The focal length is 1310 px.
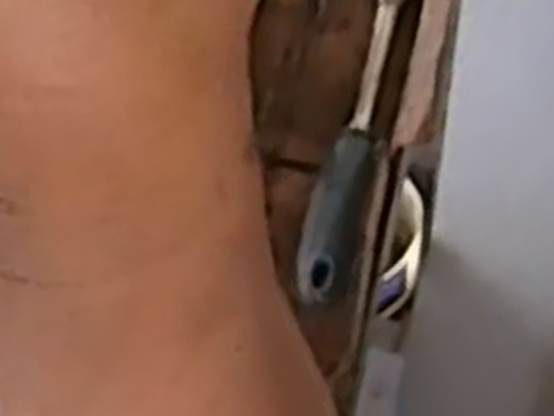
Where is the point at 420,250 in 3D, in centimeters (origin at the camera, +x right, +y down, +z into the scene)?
(15.3, 4.6, 139.9)

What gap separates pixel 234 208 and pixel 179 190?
0.046 feet

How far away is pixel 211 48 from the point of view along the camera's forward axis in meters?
0.194

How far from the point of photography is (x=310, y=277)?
0.686 metres

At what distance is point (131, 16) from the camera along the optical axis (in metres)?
0.183

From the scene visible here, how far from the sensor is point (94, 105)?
191 mm

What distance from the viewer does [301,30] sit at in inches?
30.36

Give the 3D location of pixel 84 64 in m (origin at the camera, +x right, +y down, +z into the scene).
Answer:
(-0.026, -0.020, 0.186)

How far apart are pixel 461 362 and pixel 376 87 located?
2.424 ft

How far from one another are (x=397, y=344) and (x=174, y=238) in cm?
117.3

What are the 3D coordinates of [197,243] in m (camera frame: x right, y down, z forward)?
(-0.012, 0.006, 0.208)

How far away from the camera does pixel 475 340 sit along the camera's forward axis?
1426 millimetres

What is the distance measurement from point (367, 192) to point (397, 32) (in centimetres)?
10.1

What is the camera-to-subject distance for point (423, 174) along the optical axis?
132.8cm

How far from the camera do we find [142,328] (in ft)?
0.698

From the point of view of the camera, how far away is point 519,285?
1597 mm

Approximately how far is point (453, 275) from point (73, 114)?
1299 mm
